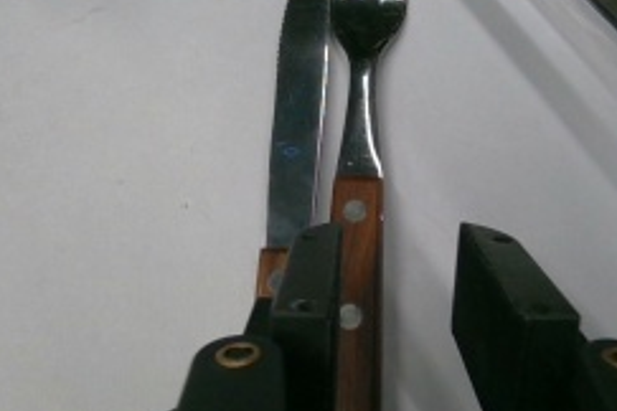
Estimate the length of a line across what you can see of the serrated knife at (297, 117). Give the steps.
Physical size ≈ 1.4 cm
Edges: (275, 116), (323, 120)
Apparent size = √((323 - 275)² + (120 - 116)²) = 48 px
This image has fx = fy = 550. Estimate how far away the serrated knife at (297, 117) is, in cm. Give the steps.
Distance from the camera = focal length × physical size / apparent size = 550 × 1.4 / 48 = 16.0 cm
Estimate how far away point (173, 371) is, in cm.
13.9
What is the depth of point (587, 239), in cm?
13.8
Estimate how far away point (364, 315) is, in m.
0.117
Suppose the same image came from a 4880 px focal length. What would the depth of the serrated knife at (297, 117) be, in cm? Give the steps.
Distance from the camera = focal length × physical size / apparent size = 4880 × 1.4 / 48 = 142.3 cm
